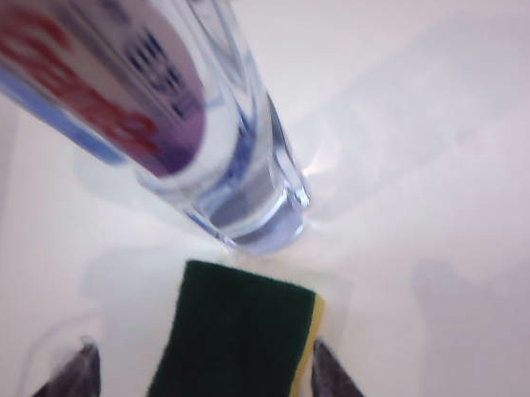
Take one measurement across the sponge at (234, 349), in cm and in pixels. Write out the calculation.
Real span ≈ 6.6 cm
Opposite edges: (171, 333), (303, 367)
Span in pixels = √((303 − 171)² + (367 − 333)²) = 136 px
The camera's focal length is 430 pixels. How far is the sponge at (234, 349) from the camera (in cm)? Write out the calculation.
Depth = focal length × real span / span in pixels = 430 × 6.6 / 136 = 20.9 cm
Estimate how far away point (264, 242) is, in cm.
22.7
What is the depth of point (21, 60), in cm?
8.2
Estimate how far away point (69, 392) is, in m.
0.079
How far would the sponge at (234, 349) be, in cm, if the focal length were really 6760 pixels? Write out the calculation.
Depth = focal length × real span / span in pixels = 6760 × 6.6 / 136 = 328.1 cm
